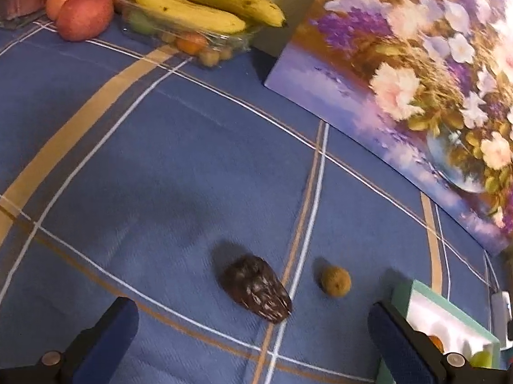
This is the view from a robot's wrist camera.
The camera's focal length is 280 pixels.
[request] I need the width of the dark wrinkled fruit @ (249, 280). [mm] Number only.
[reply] 32
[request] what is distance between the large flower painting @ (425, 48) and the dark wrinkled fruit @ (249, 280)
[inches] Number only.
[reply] 13.1
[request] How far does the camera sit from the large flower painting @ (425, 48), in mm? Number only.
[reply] 240
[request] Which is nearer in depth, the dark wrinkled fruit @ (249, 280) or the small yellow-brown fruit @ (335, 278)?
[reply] dark wrinkled fruit
